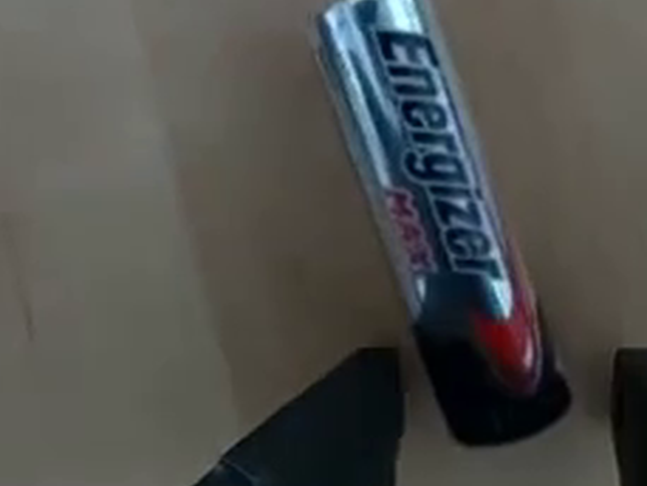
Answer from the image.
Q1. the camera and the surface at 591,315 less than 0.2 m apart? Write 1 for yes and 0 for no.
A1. 1

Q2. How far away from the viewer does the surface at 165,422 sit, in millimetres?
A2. ~109 mm

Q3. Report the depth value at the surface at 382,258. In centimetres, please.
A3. ~10.4 cm

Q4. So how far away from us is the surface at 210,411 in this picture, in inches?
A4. ~4.3 in

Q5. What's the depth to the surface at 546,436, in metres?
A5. ~0.107 m

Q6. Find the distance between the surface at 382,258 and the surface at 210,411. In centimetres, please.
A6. ~2.7 cm

